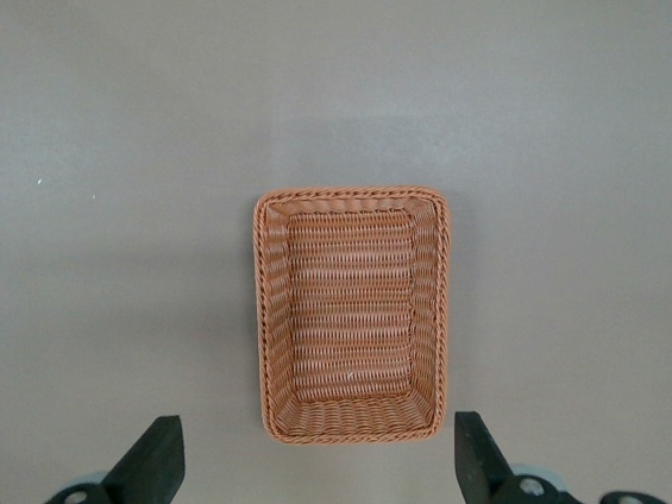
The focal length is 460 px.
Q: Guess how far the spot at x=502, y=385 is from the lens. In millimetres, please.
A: Roughly 662 millimetres.
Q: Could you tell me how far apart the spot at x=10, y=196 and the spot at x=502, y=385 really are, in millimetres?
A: 738 millimetres
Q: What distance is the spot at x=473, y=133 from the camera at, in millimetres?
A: 610 millimetres or so.
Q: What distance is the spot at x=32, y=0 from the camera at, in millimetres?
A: Its depth is about 596 millimetres.
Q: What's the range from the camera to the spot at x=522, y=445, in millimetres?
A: Estimated at 675 millimetres.
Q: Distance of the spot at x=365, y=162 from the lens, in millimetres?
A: Roughly 619 millimetres from the viewpoint.
